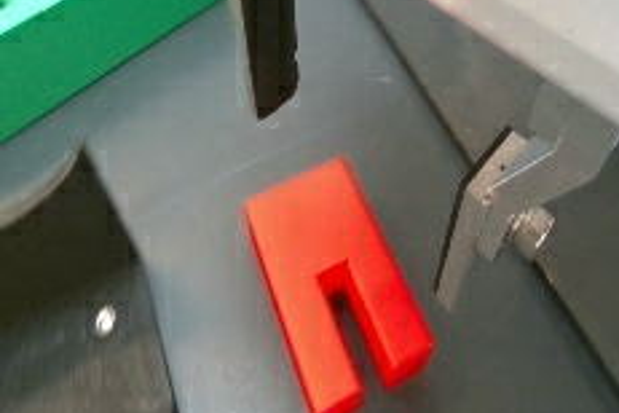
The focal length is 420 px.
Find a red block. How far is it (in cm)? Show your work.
Location: (314, 237)
Edge pixels: (278, 317), (396, 265)
Span in pixels = √((396 − 278)² + (317 − 265)²) = 129 px
Actual span ≈ 6.4 cm
Distance = focal length × actual span / span in pixels = 420 × 6.4 / 129 = 20.8 cm
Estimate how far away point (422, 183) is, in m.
0.272
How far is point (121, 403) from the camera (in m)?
0.204
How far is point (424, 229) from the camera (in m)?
0.257
